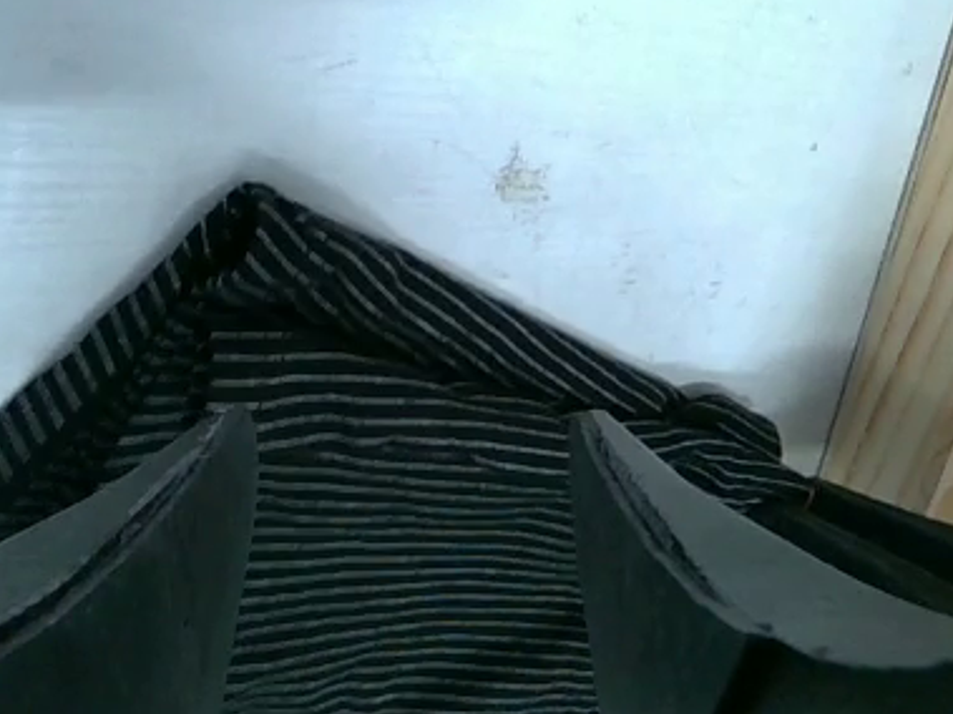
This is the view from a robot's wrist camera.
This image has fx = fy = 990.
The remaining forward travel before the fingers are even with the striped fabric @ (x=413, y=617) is 4.2 cm.
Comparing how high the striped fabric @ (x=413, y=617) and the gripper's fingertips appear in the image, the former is lower.
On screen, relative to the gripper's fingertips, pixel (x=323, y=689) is lower.
